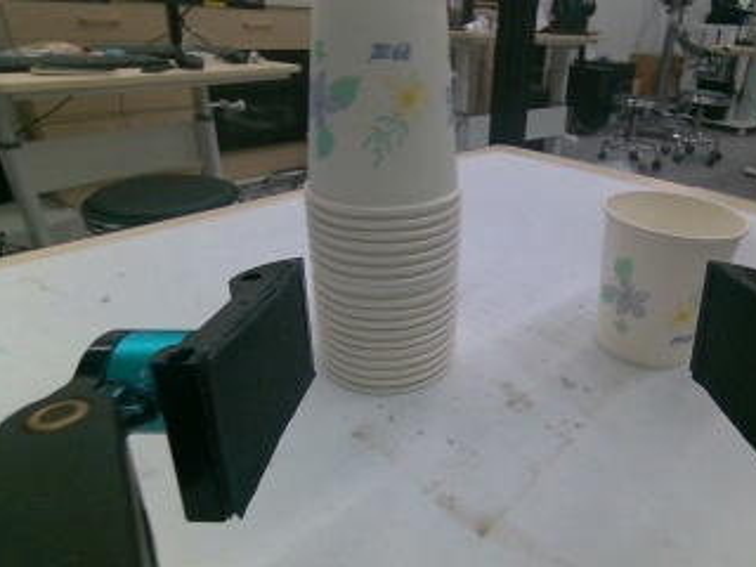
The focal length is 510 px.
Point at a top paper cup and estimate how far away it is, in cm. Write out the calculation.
Position in the image: (381, 147)
Edge pixels: (310, 103), (450, 103)
Size in pixels = 450 − 310 = 140 px
True size ≈ 5.5 cm
Depth = focal length × true size / size in pixels = 510 × 5.5 / 140 = 20.0 cm
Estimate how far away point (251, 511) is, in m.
0.190
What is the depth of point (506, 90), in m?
1.438
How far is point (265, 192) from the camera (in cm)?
246.9
